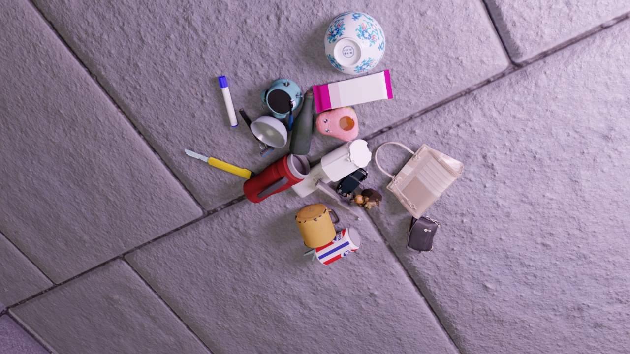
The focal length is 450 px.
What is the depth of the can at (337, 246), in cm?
134.6
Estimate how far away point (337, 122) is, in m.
1.120
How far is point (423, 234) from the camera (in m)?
1.229
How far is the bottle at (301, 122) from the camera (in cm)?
116.9
